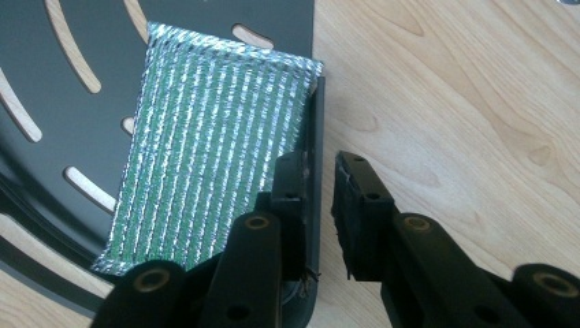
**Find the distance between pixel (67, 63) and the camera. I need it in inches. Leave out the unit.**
6.4

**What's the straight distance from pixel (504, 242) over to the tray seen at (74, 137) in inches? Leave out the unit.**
10.1

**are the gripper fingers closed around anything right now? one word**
no

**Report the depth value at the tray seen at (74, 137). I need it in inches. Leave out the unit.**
6.3

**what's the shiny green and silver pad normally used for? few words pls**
scrubbing dishes

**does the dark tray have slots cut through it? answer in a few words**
yes, several slots

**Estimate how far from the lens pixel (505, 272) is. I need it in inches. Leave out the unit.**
7.0

